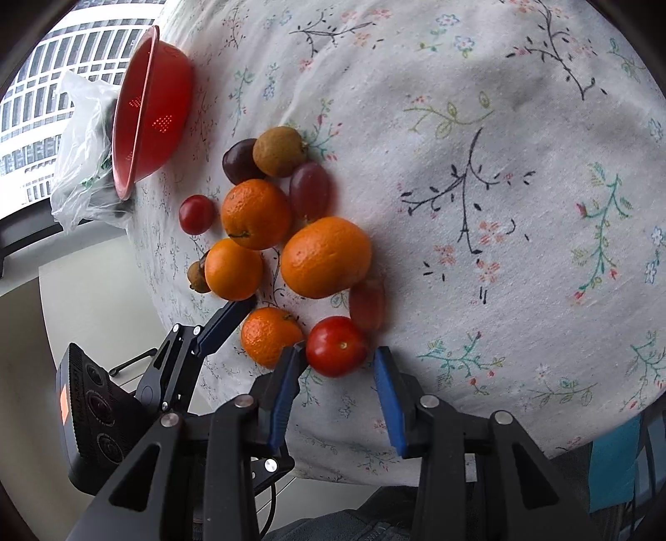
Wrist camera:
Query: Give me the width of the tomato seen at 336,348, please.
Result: Close to 3.0 centimetres.
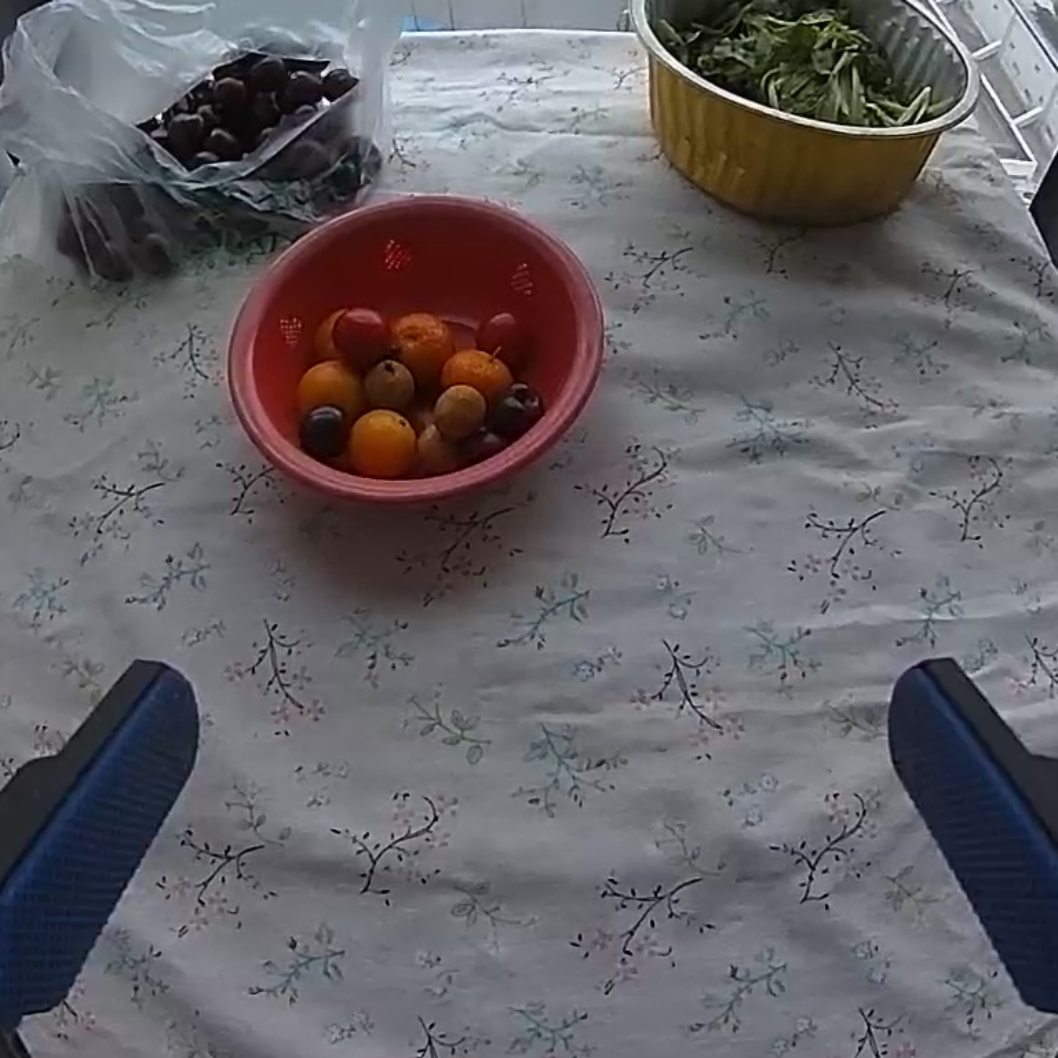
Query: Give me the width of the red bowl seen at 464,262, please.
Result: Close to 19.8 centimetres.
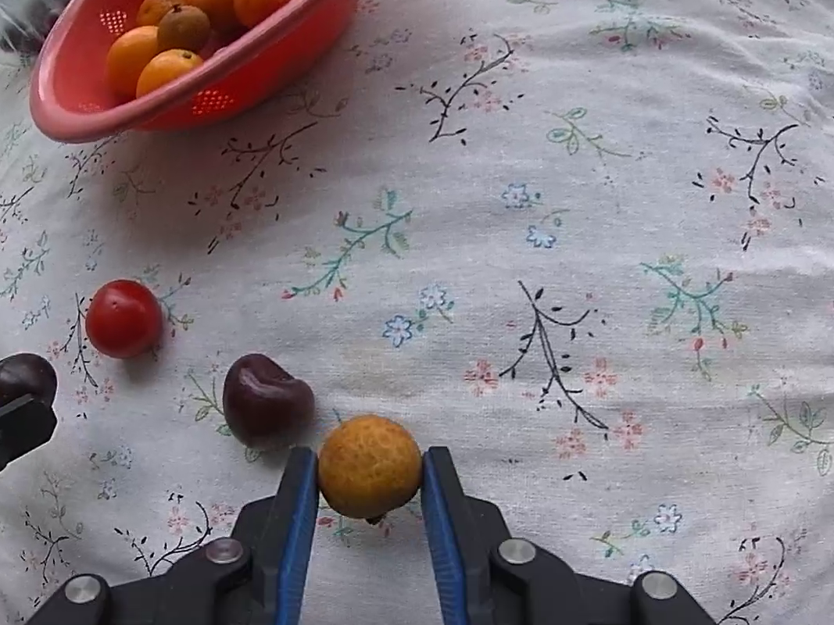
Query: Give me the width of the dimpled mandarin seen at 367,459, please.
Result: Close to 2.5 centimetres.
